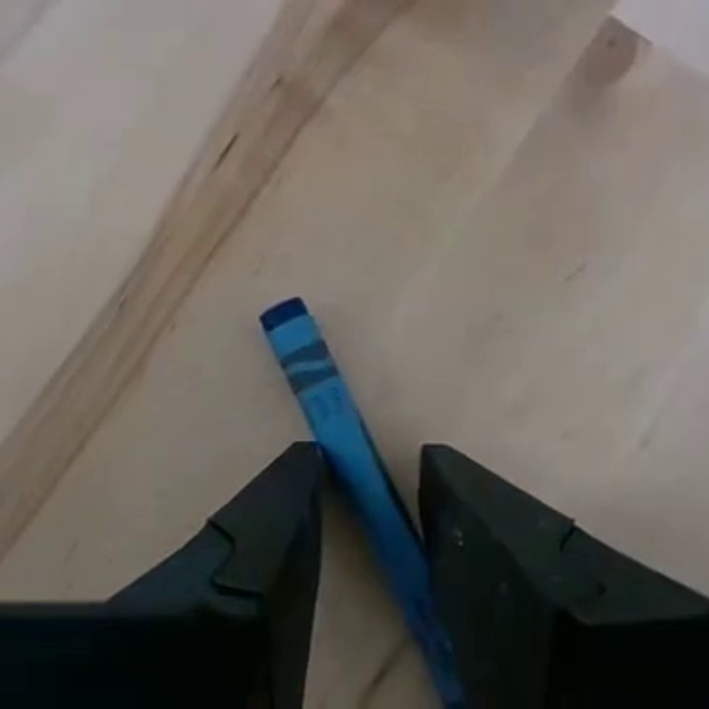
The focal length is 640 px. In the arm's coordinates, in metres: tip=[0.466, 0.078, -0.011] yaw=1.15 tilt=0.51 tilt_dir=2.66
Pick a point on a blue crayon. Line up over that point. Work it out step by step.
Blue crayon: at (329, 402)
Going straight down, the gripper lands at: (373, 471)
Gap right in the image ≈ -0.008 m
Gap up in the image ≈ 0.011 m
Image right, in the arm's axes = (cos(yaw), sin(yaw)) = (cos(1.15), sin(1.15)) = (0.408, 0.913)
Image up, in the arm's axes = (-sin(yaw), cos(yaw)) = (-0.913, 0.408)
Move = gap right × image right + gap up × image up = -0.008 × (0.408, 0.913) + 0.011 × (-0.913, 0.408) = (-0.013, -0.003) m
Target = tip + move = (0.466, 0.078) + (-0.013, -0.003) = (0.453, 0.075) m
Distance to move = √((-0.013)² + (-0.003)²) = 0.013 m
Lined up before the move (within 0.02 m)? 0.013 < 0.02, so yes
